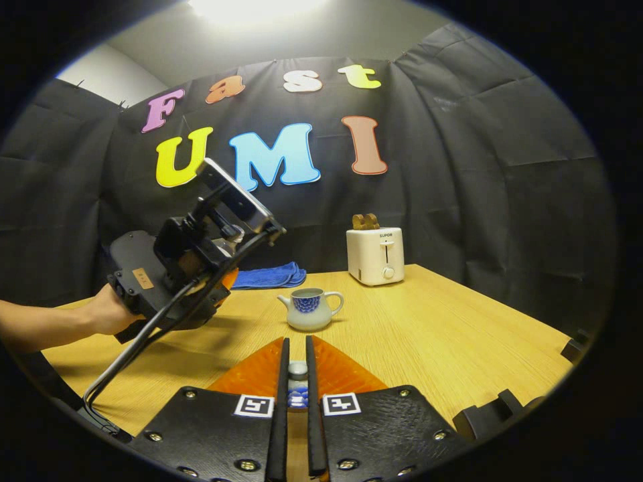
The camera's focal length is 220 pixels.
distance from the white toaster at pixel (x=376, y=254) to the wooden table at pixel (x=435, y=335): 304 mm
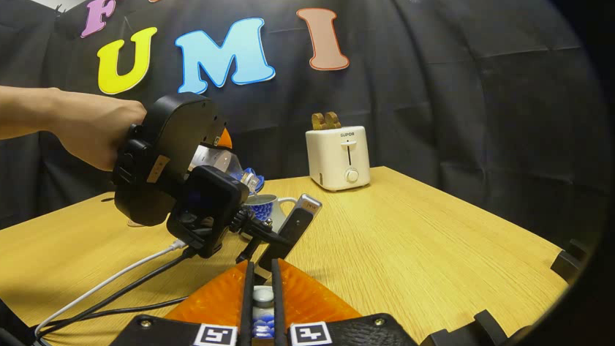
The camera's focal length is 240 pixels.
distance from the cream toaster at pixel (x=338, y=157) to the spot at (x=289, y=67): 427 mm
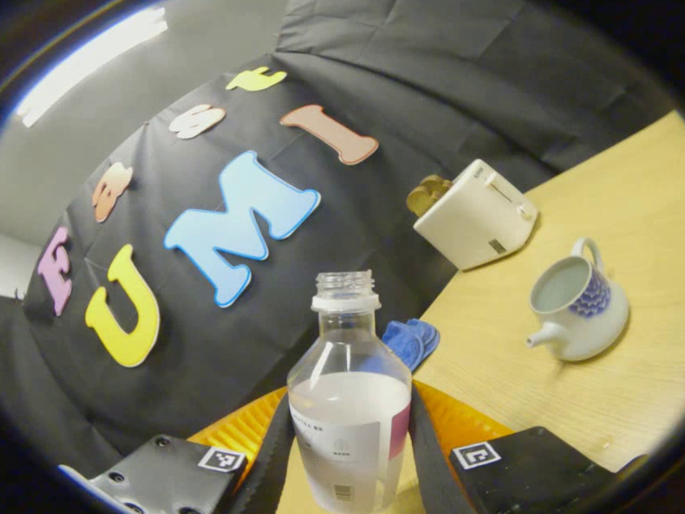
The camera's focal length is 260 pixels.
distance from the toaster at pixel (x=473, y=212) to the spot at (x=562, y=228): 161 mm
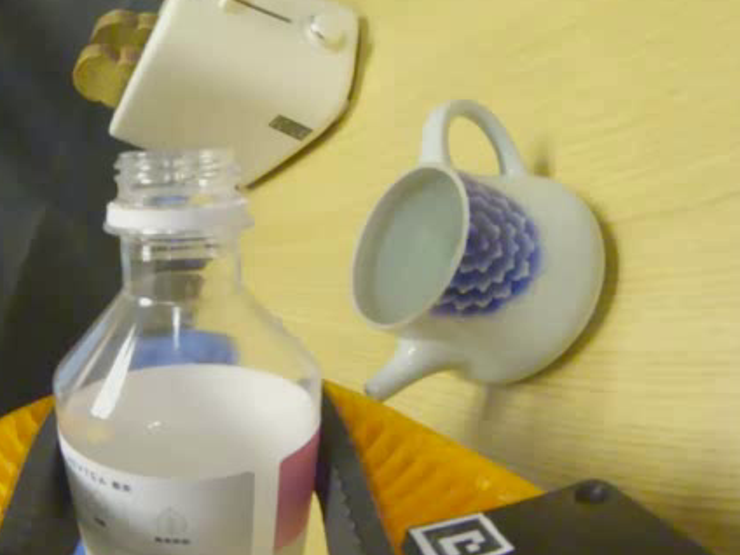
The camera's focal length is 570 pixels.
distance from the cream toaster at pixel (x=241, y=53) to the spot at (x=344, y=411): 312 mm
